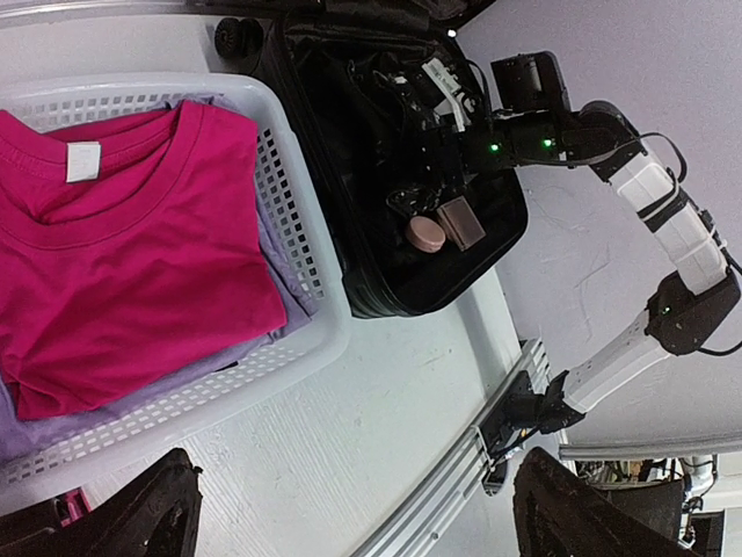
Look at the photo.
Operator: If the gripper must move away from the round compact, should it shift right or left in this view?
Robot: left
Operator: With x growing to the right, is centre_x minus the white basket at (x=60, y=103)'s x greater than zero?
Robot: yes
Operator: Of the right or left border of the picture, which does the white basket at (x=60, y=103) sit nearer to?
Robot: left
